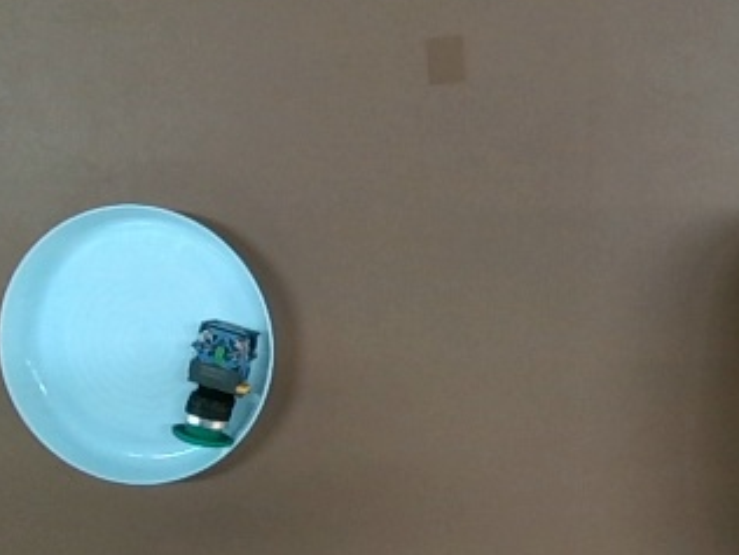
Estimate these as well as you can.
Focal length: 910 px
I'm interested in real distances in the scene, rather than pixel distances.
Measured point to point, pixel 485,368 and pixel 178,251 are 21.6 centimeters apart.
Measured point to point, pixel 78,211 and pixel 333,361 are 19.7 centimeters apart.
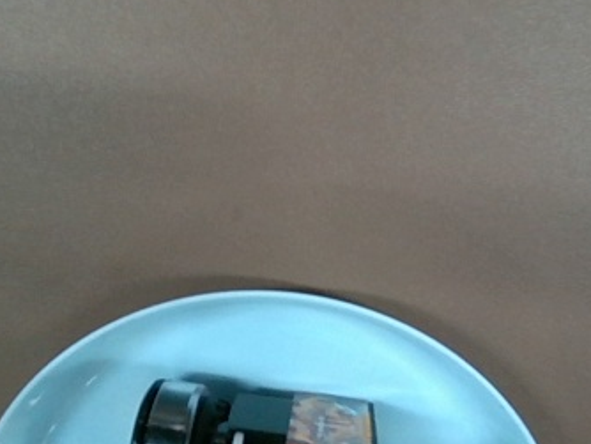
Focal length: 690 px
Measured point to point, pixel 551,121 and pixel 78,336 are 15.3 centimeters apart.
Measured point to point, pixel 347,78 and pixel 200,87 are 4.1 centimeters apart.
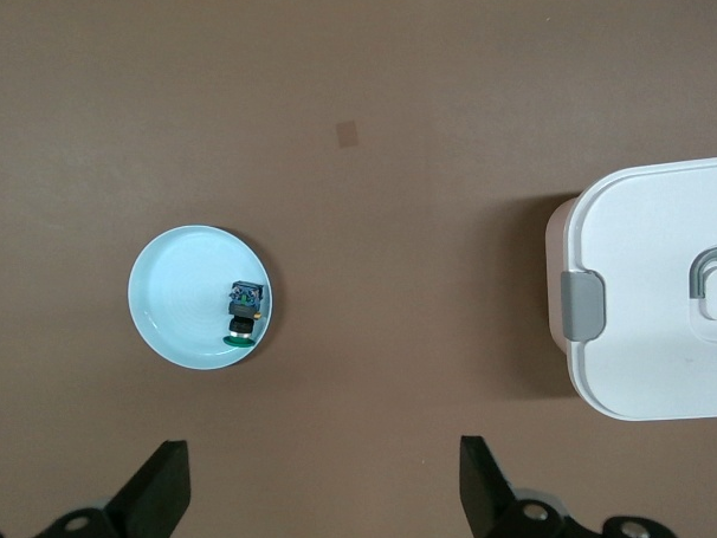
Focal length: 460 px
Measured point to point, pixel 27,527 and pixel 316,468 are 42.9 centimeters apart.
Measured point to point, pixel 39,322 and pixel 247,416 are 30.7 centimeters apart.
